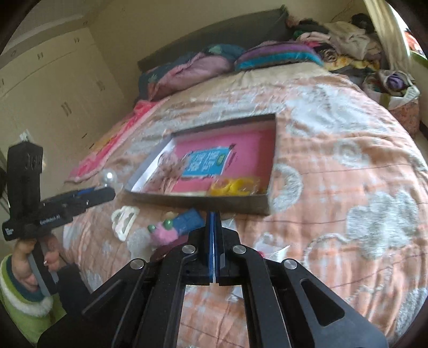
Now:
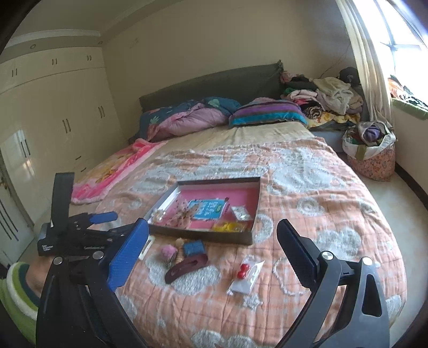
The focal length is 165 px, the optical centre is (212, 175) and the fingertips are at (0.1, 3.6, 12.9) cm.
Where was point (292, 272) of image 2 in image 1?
[333, 266]
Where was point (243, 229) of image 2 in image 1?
[255, 189]
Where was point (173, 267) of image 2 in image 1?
[158, 250]
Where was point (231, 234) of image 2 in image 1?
[237, 199]
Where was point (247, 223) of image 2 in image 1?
[261, 179]
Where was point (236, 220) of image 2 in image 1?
[244, 175]
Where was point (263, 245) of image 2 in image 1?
[287, 216]
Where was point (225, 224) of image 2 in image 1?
[228, 184]
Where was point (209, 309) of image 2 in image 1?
[201, 320]
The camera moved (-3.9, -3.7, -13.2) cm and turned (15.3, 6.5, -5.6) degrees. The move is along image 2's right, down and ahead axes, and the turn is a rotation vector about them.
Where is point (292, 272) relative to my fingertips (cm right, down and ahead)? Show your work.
Match in image 1: (333, 266)
Lens distortion: large, but it has little effect on this depth
Corrected for the turn = (333, 266) rotated by (-15.3, -6.5, 5.6) degrees = (316, 337)
Parallax in y = 337 - 272 = 65 px
Pixels from centre = 337 - 175 = 162 px
Depth = (focal length * move down - pixels from centre * move ahead) / parallax = (165 * (-3.7) - 162 * (-13.2)) / 65 = (-610.5 - (-2138.4)) / 65 = 1527.9 / 65 = 23.5 cm
Right of the camera ≈ 14.5 cm
Down from the camera ≈ 17.8 cm
Offset = (right, down, depth) - fingertips = (14.5, 17.8, 23.5) - (0.1, 3.6, 12.9) = (14.4, 14.2, 10.6) cm
Would the fingertips close on that exact spot? no
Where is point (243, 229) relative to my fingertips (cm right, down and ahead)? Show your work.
Match in image 1: (255, 189)
Lens distortion: small
Corrected for the turn = (255, 189) rotated by (-15.3, -6.5, 5.6) degrees = (234, 238)
Parallax in x = 234 - 243 = -9 px, too small to triangulate
Depth by eye ≈ 34.2 cm
Right of the camera ≈ 6.6 cm
Down from the camera ≈ 11.8 cm
Offset = (right, down, depth) - fingertips = (6.6, 11.8, 34.2) - (0.1, 3.6, 12.9) = (6.5, 8.2, 21.3) cm
Would the fingertips close on that exact spot? no
